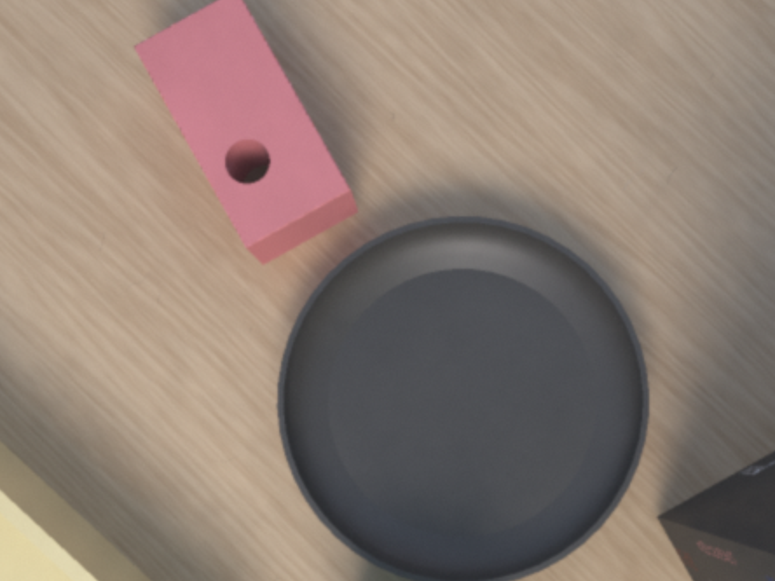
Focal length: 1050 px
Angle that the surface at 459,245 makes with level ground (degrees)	31
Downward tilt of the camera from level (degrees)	81
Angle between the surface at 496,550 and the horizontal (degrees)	27
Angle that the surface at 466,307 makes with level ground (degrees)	0
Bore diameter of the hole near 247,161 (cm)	1.7
